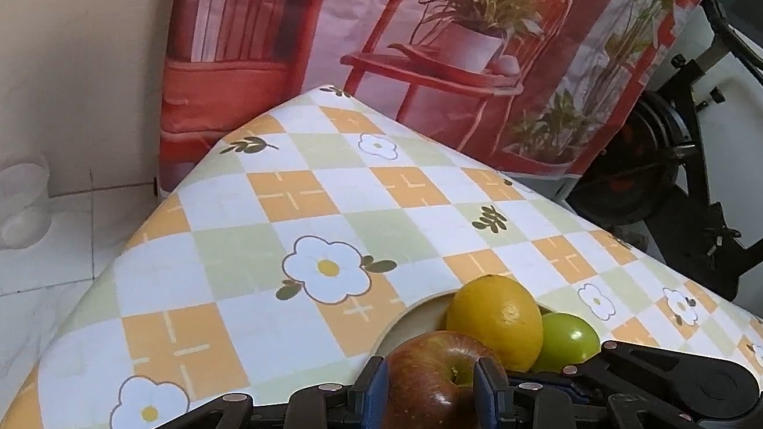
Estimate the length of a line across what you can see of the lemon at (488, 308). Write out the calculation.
Physical size ≈ 5.3 cm
Opposite edges: (459, 289), (541, 345)
Size in the image = √((541 - 459)² + (345 - 289)²) = 99 px
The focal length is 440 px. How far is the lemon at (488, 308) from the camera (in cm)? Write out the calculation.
Depth = focal length × physical size / size in the image = 440 × 5.3 / 99 = 23.6 cm
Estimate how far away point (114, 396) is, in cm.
15.8
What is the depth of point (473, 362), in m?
0.167
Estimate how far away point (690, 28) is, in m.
1.078
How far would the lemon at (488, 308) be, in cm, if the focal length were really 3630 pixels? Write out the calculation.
Depth = focal length × physical size / size in the image = 3630 × 5.3 / 99 = 194.3 cm
